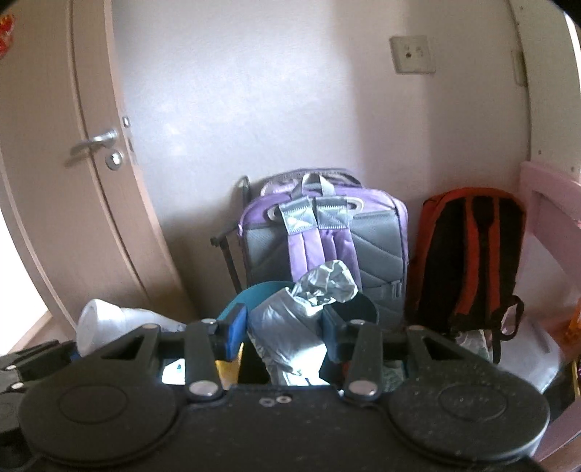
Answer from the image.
[request] need distance the spot at (259, 278) to the teal waste bin at (254, 295)
1) 7.4 cm
2) 3.1 cm
3) 4.8 cm
4) 2.0 cm
[reply] 1)
[request] need distance the crumpled silver foil wrapper at (298, 320) to the spot at (317, 277)
1) 2.4 cm
2) 10.1 cm
3) 3.9 cm
4) 6.3 cm
[reply] 1)
[request] need distance the spot at (444, 289) to the spot at (420, 127)
1) 57.9 cm
2) 35.4 cm
[reply] 2)
